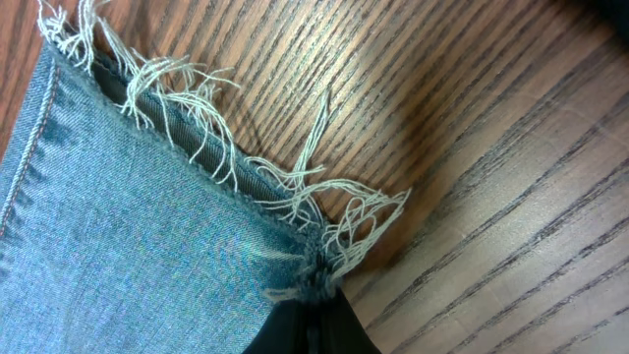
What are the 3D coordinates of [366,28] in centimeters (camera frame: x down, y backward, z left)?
(-3.4, -7.3, -1.2)

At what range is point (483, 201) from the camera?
7.8cm

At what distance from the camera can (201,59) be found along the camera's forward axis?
8.4 cm

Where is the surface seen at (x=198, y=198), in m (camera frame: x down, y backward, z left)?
(0.007, -0.095, 0.034)

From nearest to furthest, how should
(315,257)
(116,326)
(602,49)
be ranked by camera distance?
(602,49)
(315,257)
(116,326)

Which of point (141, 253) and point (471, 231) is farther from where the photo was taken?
point (141, 253)

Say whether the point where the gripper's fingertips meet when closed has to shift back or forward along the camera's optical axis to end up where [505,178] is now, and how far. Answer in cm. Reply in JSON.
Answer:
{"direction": "back", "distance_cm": 1.9}

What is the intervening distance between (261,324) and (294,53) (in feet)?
0.272

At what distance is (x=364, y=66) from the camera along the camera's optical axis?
2.96 inches

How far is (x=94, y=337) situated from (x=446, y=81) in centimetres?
16.1

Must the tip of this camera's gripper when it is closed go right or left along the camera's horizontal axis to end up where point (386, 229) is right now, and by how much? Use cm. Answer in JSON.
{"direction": "right", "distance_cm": 2.0}

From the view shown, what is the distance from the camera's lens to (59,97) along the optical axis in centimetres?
9.6

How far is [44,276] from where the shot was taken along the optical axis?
4.96 inches

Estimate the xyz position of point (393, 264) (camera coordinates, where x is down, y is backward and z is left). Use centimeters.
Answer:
(2.5, -8.9, -2.3)

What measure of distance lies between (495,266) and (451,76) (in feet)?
0.166

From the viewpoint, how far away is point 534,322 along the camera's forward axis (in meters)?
0.085

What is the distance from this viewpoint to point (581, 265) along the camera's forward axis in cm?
7.7

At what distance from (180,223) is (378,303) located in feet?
0.215

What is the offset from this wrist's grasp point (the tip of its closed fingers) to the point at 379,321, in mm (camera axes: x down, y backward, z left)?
(9, -2, -21)

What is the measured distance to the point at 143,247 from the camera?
4.22 inches

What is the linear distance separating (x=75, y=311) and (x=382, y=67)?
149 mm

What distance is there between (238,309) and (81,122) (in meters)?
0.077

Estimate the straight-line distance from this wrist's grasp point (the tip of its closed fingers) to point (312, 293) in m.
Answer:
0.014

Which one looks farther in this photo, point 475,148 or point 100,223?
point 100,223

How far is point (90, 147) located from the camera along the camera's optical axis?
0.099 m

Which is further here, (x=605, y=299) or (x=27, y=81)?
(x=27, y=81)

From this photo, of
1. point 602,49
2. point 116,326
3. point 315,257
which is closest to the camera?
point 602,49
